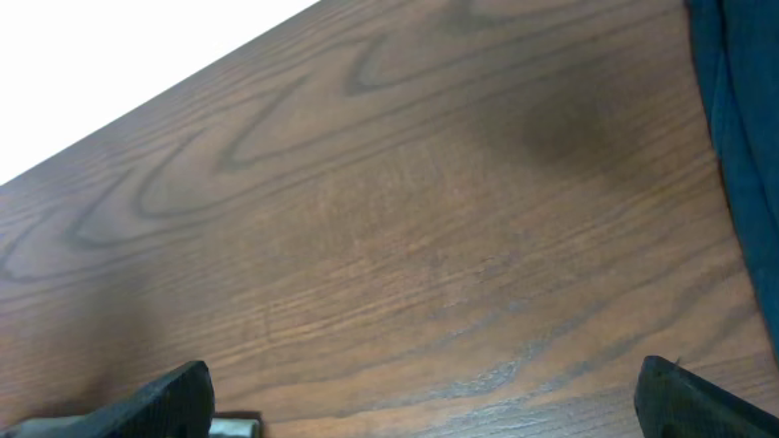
As viewed from the wrist camera, by how much is the navy garment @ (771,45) above or below the gripper's line in centimetres? Round it. Digits only. Count up as positive.
Answer:
+7
The gripper needs to line up with the navy garment; what side-to-side move does that take in centimetres? Round it. Digits only. Use signs: + is left.
Answer:
-19
How far from the camera would you say the navy garment is in centimetres? Round it. Digits only.
Answer:
23
